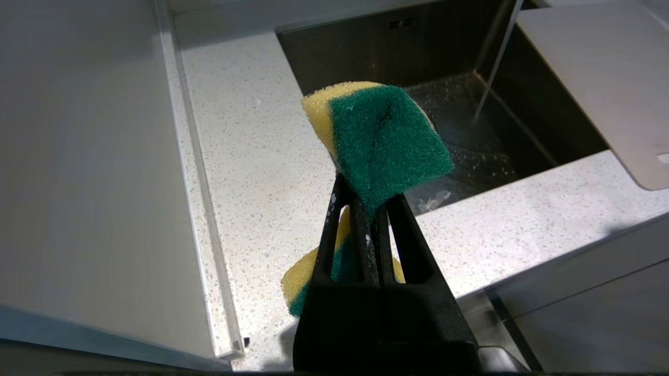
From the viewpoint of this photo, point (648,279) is 61.6 cm away.
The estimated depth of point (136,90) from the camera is 29.9 cm.
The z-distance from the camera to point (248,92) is 50.2 cm.
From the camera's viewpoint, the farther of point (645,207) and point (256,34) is point (256,34).
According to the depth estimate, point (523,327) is 101.9 cm from the camera.
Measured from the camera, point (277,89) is 51.0 cm away.
